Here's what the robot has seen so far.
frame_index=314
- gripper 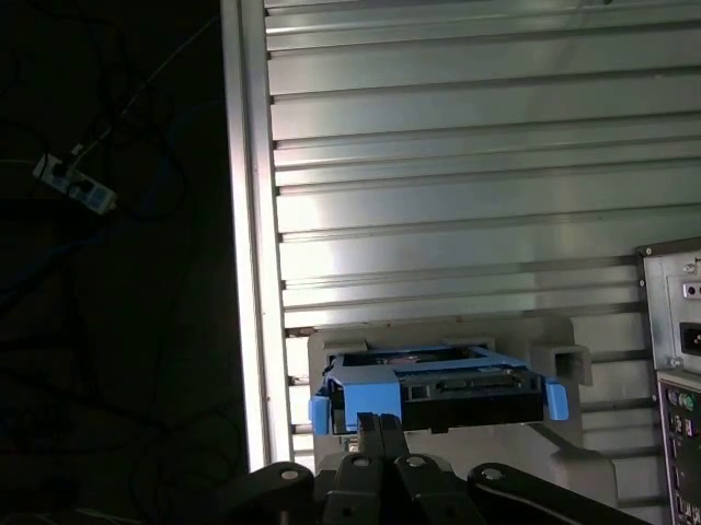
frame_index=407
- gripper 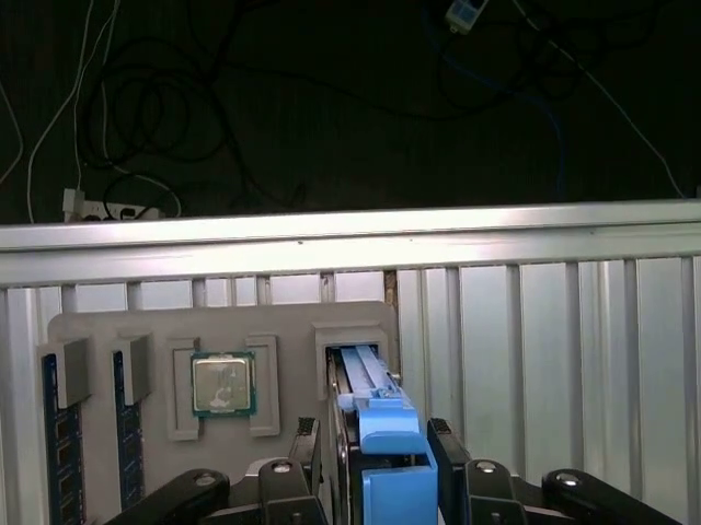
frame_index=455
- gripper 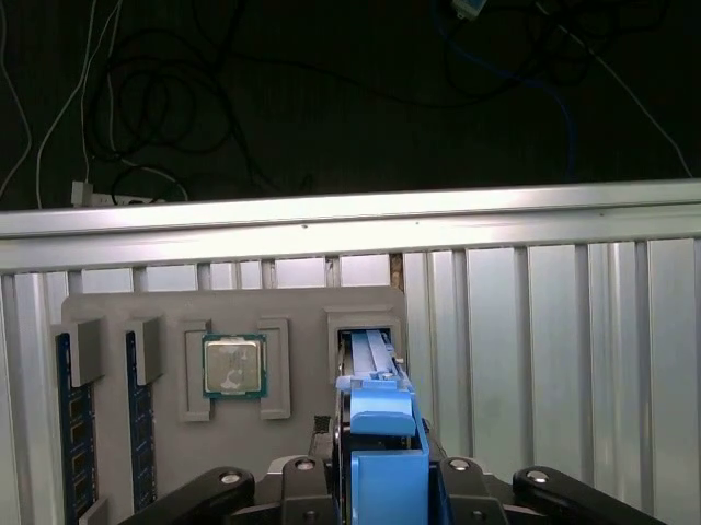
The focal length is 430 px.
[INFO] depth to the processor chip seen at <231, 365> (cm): 25.1
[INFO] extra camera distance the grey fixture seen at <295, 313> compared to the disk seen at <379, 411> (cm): 14.0
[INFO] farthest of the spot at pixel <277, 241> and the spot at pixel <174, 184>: spot at pixel <174, 184>
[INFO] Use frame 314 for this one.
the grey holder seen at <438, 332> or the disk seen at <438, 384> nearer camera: disk
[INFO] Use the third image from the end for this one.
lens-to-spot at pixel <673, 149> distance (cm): 36.7
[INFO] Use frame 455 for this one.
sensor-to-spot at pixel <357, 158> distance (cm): 110.4
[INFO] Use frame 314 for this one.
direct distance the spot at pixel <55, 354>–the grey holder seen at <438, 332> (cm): 122.4
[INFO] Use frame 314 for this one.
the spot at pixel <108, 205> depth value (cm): 120.2
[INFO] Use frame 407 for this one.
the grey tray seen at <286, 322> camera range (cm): 26.3
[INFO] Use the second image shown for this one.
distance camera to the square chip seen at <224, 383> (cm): 24.9
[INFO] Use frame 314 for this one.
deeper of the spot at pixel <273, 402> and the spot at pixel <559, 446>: spot at pixel <273, 402>
